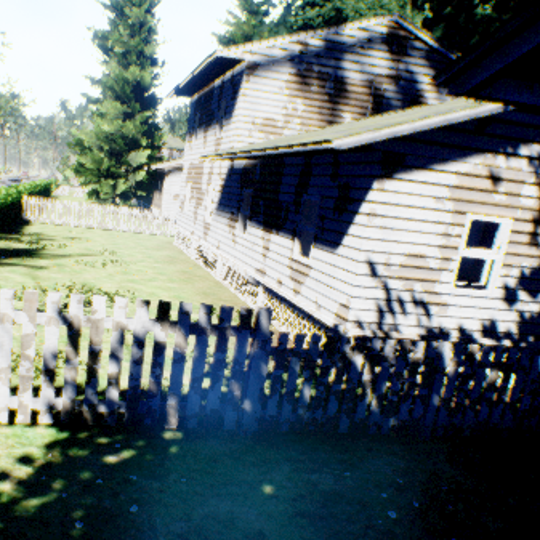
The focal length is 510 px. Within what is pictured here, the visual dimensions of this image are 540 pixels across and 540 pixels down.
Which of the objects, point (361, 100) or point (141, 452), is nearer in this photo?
point (141, 452)

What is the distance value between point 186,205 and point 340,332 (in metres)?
17.9

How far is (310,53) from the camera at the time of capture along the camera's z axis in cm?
1959

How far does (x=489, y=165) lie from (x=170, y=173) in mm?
33251

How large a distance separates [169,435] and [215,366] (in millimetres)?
1202

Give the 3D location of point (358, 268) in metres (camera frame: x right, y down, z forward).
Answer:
(1.62, -0.01, 10.41)

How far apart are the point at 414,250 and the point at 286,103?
1081 centimetres

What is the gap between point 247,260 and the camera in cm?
1660

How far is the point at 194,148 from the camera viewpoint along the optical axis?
85.3 feet

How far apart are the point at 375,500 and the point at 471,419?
304cm

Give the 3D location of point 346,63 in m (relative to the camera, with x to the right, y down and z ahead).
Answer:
(2.66, -7.58, 20.14)

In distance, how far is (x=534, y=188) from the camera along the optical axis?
11.4 metres

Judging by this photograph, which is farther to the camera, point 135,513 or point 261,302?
point 261,302

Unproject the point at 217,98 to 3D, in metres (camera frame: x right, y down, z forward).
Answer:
(-2.39, -7.37, 22.44)

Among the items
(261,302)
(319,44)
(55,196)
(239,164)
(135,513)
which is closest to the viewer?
(135,513)

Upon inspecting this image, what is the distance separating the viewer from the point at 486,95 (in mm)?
3901

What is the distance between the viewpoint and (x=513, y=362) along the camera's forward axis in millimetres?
8926

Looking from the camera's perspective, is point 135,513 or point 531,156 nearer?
point 135,513

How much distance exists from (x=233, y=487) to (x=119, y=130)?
1736 inches

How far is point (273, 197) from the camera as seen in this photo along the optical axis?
1500 cm

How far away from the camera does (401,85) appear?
829 inches

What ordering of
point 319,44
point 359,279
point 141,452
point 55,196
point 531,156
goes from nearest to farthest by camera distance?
point 141,452, point 359,279, point 531,156, point 319,44, point 55,196

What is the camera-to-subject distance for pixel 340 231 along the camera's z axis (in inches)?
440
